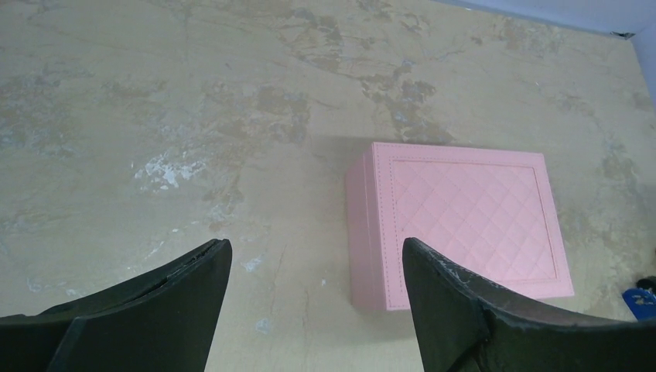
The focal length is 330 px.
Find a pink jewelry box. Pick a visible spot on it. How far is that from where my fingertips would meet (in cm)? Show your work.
Where the fingertips would meet: pixel (315, 245), depth ≈ 14.8 cm
Pink jewelry box: pixel (463, 198), depth ≈ 36.3 cm
Ahead = object depth − fingertip depth = 36.3 − 14.8 = 21.5 cm
Right of the fingertips ≈ 15.1 cm
Down from the fingertips ≈ -1.5 cm
Straight-line distance = √(ahead² + right² + down²) = √(21.5² + 15.1² + (-1.5)²) = 26.3 cm
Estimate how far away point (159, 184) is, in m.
0.388
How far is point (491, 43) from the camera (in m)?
0.596
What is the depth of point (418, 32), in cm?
55.7
